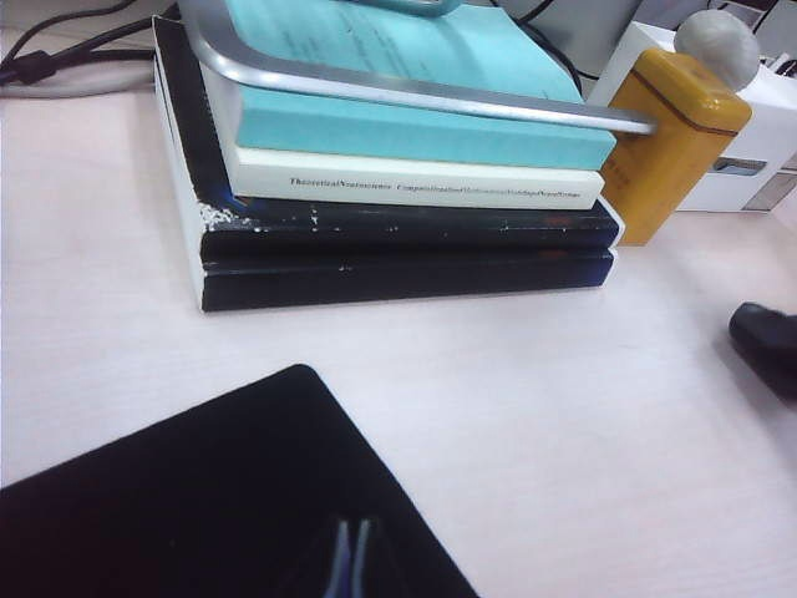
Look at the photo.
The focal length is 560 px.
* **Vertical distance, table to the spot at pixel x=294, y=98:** 97 mm
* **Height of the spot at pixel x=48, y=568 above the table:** 0 mm
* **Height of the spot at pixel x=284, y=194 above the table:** 52 mm
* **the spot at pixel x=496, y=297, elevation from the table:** 0 mm
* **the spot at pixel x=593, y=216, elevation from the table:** 48 mm
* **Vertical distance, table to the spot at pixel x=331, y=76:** 104 mm
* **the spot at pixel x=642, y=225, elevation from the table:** 23 mm
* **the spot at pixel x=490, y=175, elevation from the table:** 69 mm
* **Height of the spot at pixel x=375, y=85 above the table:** 104 mm
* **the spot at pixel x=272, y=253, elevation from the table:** 32 mm
